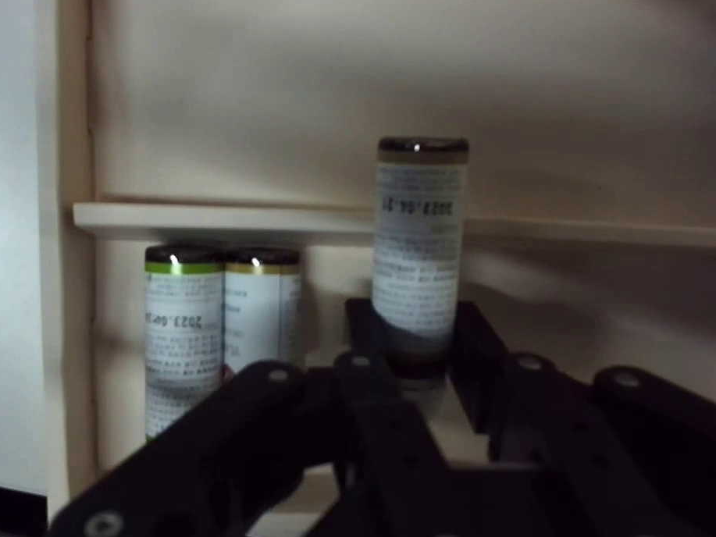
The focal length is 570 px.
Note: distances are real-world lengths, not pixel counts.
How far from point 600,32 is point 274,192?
0.121 meters

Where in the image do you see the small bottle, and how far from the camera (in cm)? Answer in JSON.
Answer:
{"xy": [419, 249], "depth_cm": 15.2}

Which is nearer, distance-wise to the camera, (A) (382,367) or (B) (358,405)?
(B) (358,405)

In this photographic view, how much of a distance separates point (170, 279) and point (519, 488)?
10.6 centimetres

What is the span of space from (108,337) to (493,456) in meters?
0.121

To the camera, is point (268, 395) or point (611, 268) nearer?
point (268, 395)

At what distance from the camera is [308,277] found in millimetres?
189

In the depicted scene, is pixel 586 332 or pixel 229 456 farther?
pixel 586 332

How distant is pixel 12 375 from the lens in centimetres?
17.7

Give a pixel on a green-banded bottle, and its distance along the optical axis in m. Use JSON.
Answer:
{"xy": [184, 343], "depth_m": 0.160}

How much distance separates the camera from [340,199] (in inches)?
7.47

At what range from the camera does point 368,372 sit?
123 mm

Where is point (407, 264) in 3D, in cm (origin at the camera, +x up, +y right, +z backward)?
(0.1, 1.3, -15.4)

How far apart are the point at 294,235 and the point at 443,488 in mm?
102

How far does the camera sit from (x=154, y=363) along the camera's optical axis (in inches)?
6.33

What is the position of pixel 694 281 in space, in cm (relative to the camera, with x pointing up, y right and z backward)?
(-0.5, 12.0, -21.7)

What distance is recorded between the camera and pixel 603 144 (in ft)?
0.670

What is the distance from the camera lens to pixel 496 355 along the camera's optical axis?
5.50 inches

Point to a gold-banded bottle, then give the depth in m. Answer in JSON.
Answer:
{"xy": [262, 319], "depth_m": 0.166}

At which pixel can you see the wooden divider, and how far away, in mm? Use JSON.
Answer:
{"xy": [214, 218], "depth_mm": 158}

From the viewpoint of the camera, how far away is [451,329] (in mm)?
162
